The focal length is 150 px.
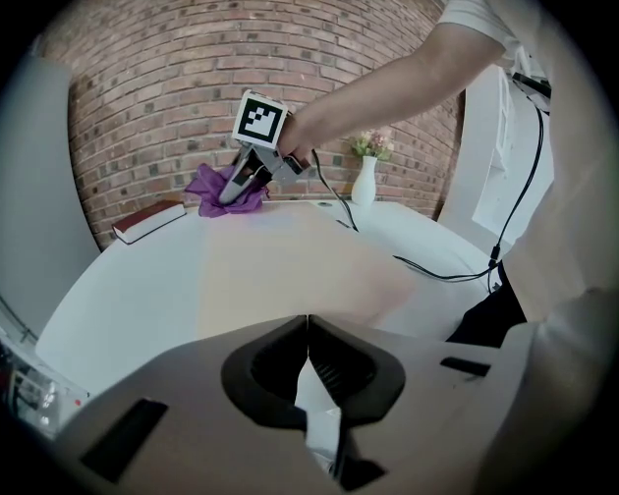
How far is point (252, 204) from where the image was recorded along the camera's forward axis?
10.38 inches

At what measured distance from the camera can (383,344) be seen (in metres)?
0.063

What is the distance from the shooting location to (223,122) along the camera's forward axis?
0.387 metres

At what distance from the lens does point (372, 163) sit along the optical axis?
55.5cm

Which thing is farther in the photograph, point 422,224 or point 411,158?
point 411,158

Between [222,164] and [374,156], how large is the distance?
607 millimetres

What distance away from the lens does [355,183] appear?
2.034ft

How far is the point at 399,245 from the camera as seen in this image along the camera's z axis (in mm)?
366

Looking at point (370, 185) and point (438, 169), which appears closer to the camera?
point (370, 185)

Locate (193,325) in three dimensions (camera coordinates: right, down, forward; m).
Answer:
(-0.145, 0.098, 0.146)

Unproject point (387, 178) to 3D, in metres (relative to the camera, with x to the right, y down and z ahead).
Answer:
(0.429, -0.379, 0.719)

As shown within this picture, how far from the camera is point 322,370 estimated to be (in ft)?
0.278

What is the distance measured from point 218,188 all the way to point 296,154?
0.154 m

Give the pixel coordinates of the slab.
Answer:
(289, 271)

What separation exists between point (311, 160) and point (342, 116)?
434 mm

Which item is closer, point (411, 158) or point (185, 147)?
point (185, 147)

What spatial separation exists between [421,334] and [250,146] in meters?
0.362

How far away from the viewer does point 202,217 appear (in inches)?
16.38

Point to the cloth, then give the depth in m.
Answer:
[210,192], 0.234 m
